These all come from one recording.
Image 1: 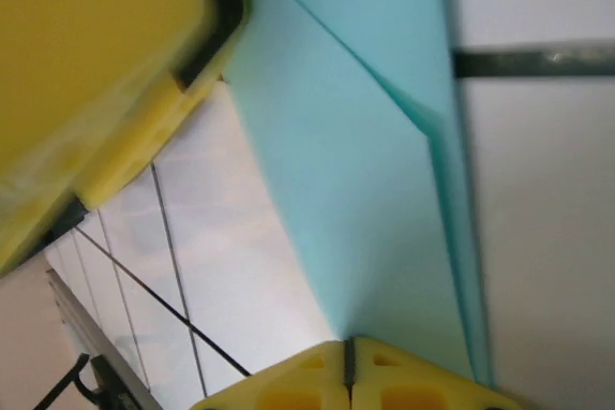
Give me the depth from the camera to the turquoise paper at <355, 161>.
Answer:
Roughly 7.8 centimetres
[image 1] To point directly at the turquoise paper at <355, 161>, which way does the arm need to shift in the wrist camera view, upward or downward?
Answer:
Up
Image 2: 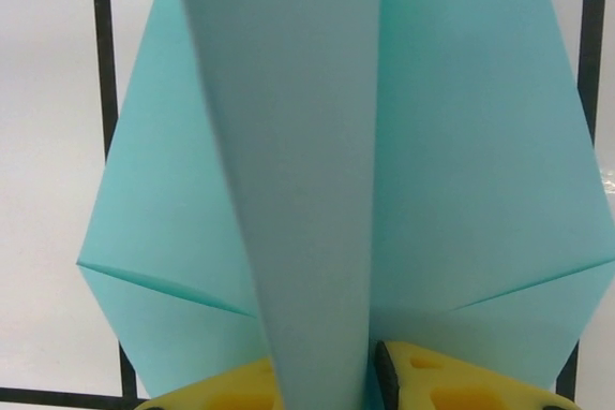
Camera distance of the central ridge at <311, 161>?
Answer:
Roughly 5.7 centimetres
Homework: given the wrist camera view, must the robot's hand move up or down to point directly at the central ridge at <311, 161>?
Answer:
Up
